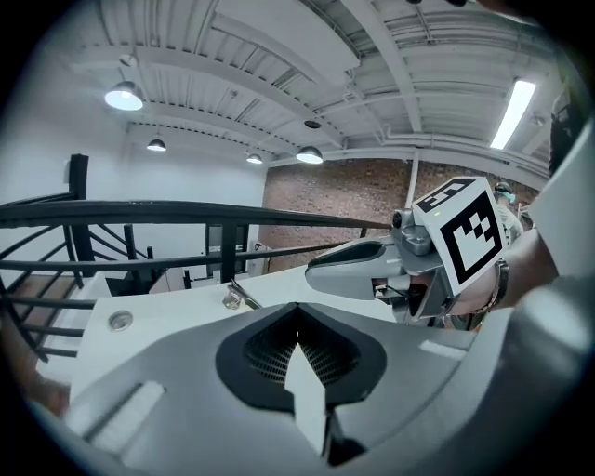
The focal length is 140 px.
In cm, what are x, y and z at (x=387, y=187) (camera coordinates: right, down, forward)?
(189.1, -98.0, 259.7)

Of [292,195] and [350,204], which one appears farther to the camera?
[292,195]

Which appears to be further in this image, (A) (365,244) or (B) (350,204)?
(B) (350,204)

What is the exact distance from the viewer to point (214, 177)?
15.200 ft

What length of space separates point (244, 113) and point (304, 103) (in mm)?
1591

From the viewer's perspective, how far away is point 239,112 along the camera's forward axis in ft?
8.59

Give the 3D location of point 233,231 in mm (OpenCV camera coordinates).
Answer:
(-277, -7, 573)

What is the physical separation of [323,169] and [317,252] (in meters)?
2.44

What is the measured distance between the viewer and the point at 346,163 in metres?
3.29

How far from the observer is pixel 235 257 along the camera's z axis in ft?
2.01

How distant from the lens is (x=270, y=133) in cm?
376.0

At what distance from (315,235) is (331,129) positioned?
9.367 ft

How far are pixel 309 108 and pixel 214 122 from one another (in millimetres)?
2489

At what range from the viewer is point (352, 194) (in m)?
3.21

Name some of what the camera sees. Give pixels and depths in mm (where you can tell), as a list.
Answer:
- clip (237, 298): 325 mm
- small round metal disc (121, 321)

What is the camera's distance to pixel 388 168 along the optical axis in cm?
254.6

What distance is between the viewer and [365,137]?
9.457 feet

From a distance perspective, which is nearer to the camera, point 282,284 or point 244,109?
point 282,284
